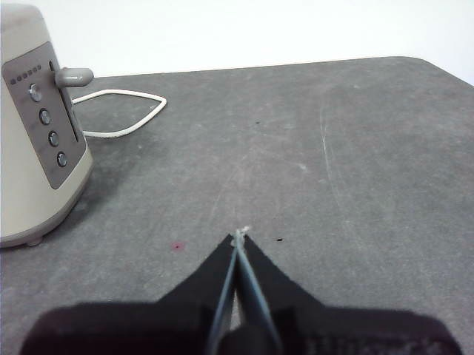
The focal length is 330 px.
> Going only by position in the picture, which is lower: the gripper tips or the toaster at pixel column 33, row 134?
The gripper tips.
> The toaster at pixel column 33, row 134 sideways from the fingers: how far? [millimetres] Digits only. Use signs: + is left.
167
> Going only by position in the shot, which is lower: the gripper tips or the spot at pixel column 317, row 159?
The gripper tips.
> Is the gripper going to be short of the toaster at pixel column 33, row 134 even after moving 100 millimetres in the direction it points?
Yep.
